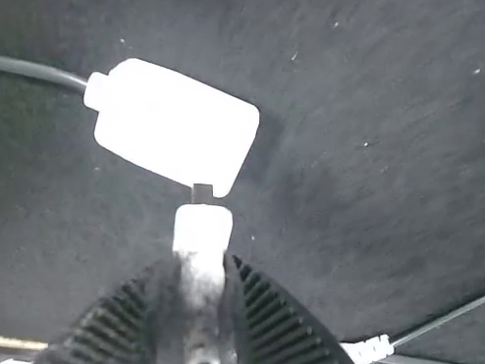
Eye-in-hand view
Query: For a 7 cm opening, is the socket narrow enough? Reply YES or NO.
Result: YES
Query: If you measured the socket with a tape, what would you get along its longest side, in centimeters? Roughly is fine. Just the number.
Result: 6
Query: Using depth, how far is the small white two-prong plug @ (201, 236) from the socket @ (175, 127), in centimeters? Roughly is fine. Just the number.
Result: 4
